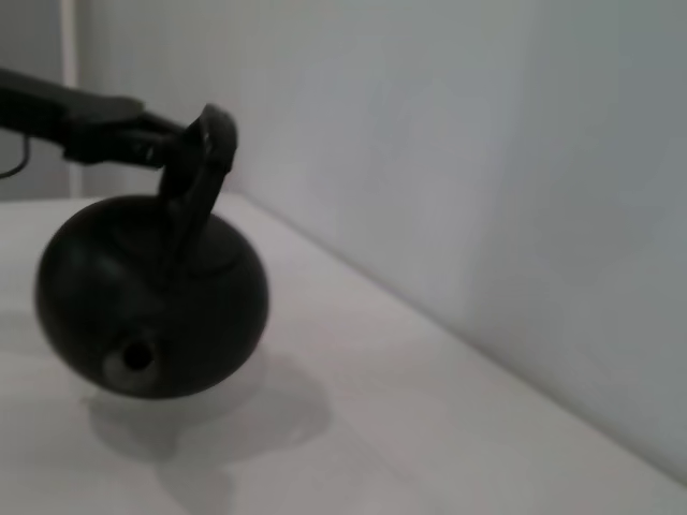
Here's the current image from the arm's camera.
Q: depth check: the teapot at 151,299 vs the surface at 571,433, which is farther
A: the surface at 571,433
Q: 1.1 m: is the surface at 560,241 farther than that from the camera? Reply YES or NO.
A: NO
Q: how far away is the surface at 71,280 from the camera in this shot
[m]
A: 0.33 m
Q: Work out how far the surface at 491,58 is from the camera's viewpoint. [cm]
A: 47 cm
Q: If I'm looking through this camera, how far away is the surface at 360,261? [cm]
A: 65 cm
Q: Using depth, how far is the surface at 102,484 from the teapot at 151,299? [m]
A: 0.11 m
